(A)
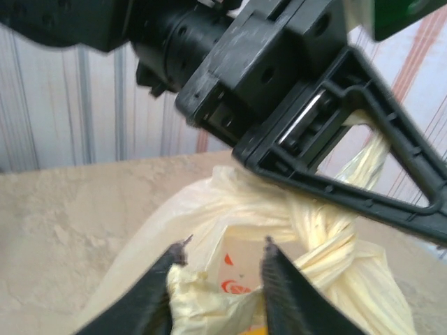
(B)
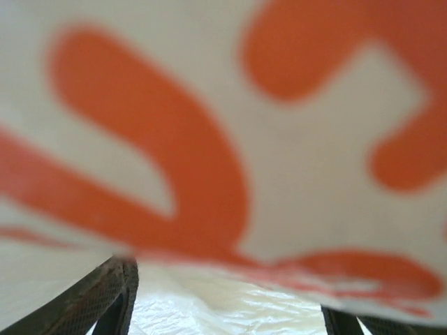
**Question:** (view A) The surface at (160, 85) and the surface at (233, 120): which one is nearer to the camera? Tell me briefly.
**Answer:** Looks like the surface at (233, 120).

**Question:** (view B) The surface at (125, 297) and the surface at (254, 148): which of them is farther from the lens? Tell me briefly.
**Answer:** The surface at (254, 148), by depth.

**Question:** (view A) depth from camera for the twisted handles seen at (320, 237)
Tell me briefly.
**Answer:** Close to 11 cm.

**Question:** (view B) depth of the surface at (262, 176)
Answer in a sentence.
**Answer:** I'd say 26 cm.

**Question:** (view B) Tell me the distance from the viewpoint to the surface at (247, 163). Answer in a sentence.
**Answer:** I'd estimate 26 cm.

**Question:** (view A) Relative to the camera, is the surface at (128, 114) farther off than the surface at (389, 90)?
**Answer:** Yes.

